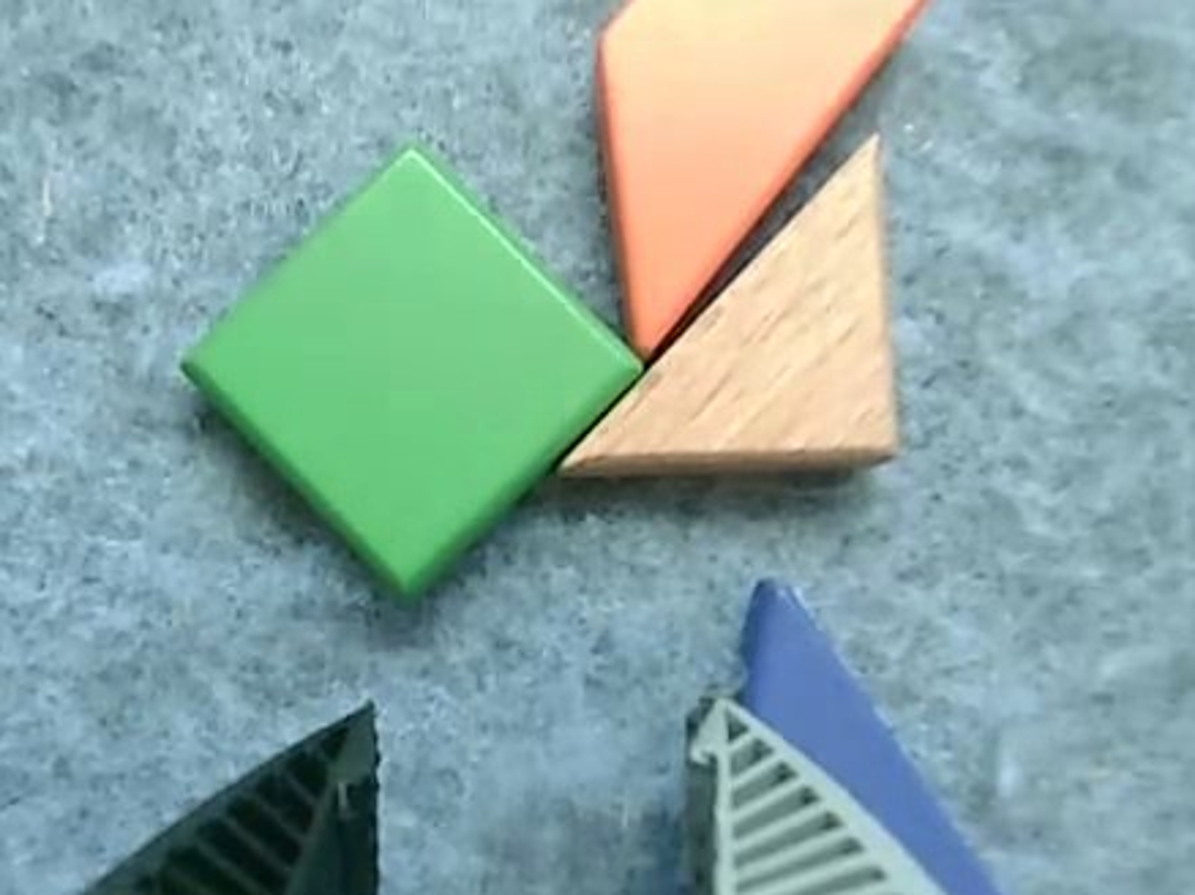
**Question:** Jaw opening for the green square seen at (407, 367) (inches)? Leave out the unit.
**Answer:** 1.4

